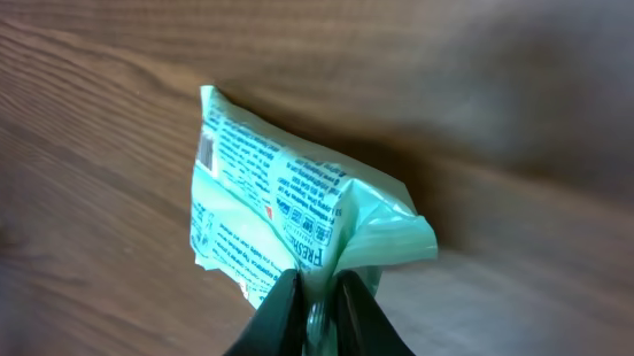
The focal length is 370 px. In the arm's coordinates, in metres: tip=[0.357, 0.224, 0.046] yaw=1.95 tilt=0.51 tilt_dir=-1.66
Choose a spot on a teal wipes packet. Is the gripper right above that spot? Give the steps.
Teal wipes packet: pixel (298, 208)
Where the gripper would land: (318, 291)
Offset right in the picture ≈ -0.016 m
Offset up in the picture ≈ 0.015 m
Picture right, in the arm's axes = (cos(yaw), sin(yaw)) = (cos(1.95), sin(1.95)) = (-0.370, 0.929)
Picture up, in the arm's axes = (-sin(yaw), cos(yaw)) = (-0.929, -0.370)
Move = offset right * picture right + offset up * picture up = -0.016 * (-0.370, 0.929) + 0.015 * (-0.929, -0.370) = (-0.008, -0.020) m
New position = tip + move = (0.357, 0.224) + (-0.008, -0.020) = (0.349, 0.204) m
Length of the move = sqrt((-0.008)^2 + (-0.020)^2) = 0.022 m
Lined up (within 0.02 m)? 0.022 >= 0.02, so no
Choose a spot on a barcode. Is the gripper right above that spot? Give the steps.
Barcode: pixel (206, 140)
Where the gripper would land: (318, 291)
Offset right in the picture ≈ -0.074 m
Offset up in the picture ≈ 0.027 m
Picture right, in the arm's axes = (cos(yaw), sin(yaw)) = (cos(1.95), sin(1.95)) = (-0.370, 0.929)
Picture up, in the arm's axes = (-sin(yaw), cos(yaw)) = (-0.929, -0.370)
Move = offset right * picture right + offset up * picture up = -0.074 * (-0.370, 0.929) + 0.027 * (-0.929, -0.370) = (0.002, -0.079) m
New position = tip + move = (0.357, 0.224) + (0.002, -0.079) = (0.359, 0.145) m
Length of the move = sqrt(0.002^2 + (-0.079)^2) = 0.079 m
Lined up (within 0.02 m)? 0.079 >= 0.02, so no
